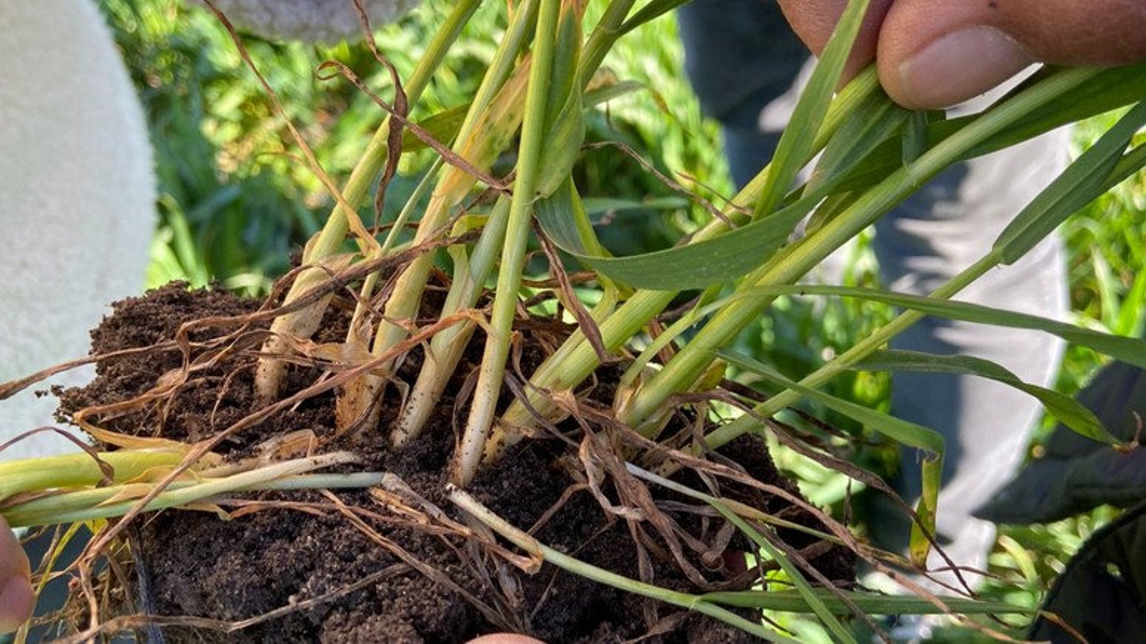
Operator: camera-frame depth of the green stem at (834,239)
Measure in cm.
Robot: About 14.7 cm from the camera.
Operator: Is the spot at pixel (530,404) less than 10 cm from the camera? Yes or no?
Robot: no
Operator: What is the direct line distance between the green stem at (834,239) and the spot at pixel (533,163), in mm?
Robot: approx 36 mm
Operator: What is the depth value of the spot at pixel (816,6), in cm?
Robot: It's roughly 15.0 cm from the lens.
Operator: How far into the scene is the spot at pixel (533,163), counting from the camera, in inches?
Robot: I'd estimate 5.9 in.
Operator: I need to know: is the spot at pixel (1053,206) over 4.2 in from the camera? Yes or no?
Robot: yes
